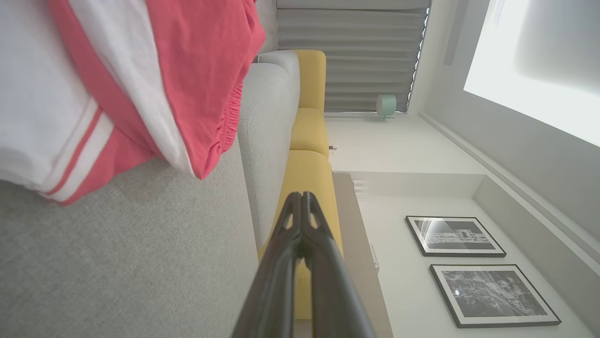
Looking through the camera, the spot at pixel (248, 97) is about 71.6 centimetres away.
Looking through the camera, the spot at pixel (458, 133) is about 285.7 centimetres away.
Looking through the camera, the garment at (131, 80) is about 11.0 centimetres away.
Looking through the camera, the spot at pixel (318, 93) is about 279.1 centimetres away.
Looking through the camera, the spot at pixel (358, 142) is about 272.1 centimetres away.
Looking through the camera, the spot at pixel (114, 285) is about 14.6 centimetres away.
